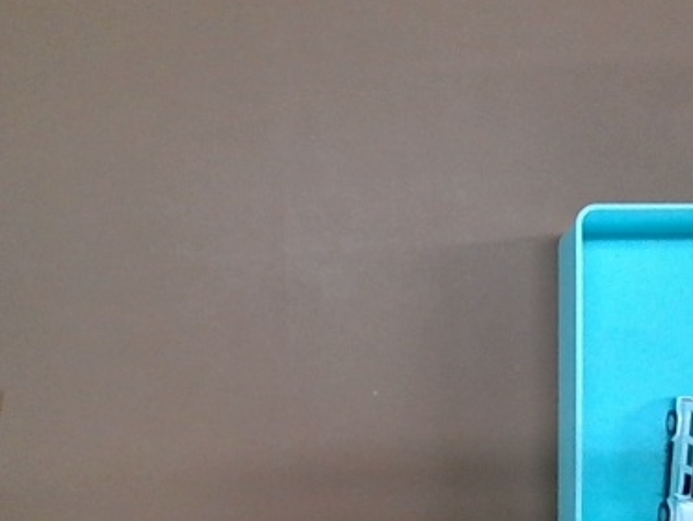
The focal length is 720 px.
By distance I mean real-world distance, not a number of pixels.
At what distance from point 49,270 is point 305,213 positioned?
23.6 cm

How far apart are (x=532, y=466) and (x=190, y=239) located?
1.177 feet

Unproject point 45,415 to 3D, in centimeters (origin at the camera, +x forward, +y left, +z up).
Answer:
(64.0, 27.1, -14.0)

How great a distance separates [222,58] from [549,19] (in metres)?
0.285

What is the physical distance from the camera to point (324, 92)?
643mm

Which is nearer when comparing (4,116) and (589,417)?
(589,417)

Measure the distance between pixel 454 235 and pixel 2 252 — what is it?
40.3 cm

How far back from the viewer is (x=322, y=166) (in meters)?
0.638

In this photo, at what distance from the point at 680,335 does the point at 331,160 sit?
1.102 ft

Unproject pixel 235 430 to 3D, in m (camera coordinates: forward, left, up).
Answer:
(0.627, 0.098, -0.151)

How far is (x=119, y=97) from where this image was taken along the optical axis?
2.152ft

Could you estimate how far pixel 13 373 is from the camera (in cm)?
64.5

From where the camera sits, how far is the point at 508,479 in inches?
23.88

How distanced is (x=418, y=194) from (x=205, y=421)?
27.4 centimetres

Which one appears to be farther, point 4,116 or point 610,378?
point 4,116

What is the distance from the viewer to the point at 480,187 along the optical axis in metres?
0.627

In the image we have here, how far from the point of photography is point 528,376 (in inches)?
24.09

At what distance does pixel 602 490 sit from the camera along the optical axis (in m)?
0.599

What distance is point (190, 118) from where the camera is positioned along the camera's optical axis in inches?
25.59

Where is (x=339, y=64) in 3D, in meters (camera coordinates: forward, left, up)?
(0.644, 0.006, 0.169)
